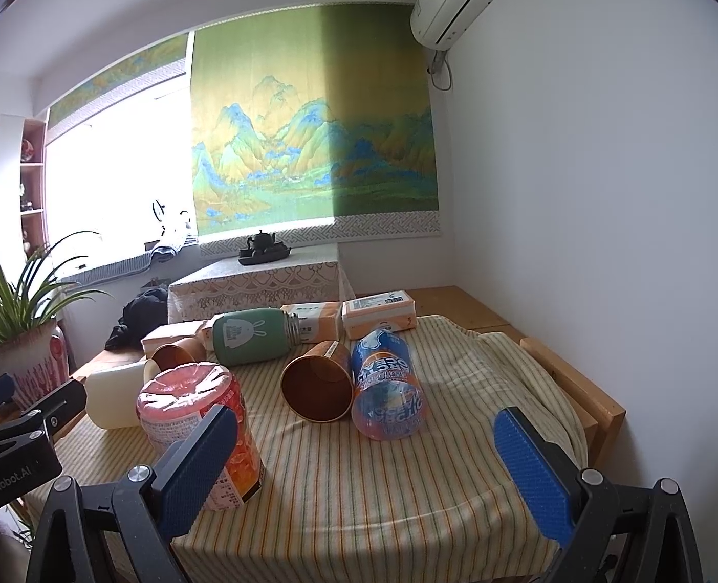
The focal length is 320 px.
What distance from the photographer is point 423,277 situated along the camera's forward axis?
6.360 feet

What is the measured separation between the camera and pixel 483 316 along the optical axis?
1.419 metres

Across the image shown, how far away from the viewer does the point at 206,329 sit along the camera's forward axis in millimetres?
476

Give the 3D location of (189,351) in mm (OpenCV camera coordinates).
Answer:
(-217, 72, 356)

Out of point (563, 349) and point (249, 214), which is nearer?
point (563, 349)

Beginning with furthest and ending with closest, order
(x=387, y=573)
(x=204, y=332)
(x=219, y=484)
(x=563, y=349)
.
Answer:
(x=563, y=349)
(x=204, y=332)
(x=219, y=484)
(x=387, y=573)

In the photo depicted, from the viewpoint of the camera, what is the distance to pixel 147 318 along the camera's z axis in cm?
129.7

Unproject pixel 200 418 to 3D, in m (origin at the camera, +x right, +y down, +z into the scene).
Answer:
(-0.102, 0.078, 0.171)

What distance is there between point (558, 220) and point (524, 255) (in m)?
0.262

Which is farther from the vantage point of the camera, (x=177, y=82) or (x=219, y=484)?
(x=177, y=82)

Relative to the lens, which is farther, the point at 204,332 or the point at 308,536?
the point at 204,332

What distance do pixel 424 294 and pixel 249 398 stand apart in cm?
156.6

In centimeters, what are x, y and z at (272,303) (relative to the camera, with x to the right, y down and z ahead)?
(-33.0, 4.3, 117.6)

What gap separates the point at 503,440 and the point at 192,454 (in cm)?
10.2

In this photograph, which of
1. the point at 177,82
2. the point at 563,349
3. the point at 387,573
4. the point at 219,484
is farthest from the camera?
the point at 177,82

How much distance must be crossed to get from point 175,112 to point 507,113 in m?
2.603

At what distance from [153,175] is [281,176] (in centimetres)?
149.8

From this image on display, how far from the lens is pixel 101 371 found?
0.273 meters

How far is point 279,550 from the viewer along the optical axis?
154 mm

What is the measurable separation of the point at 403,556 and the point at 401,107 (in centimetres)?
198.1

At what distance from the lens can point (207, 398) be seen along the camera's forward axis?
18.3 cm

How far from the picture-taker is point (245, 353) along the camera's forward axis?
413 millimetres

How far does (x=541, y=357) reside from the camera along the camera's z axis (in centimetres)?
42.7
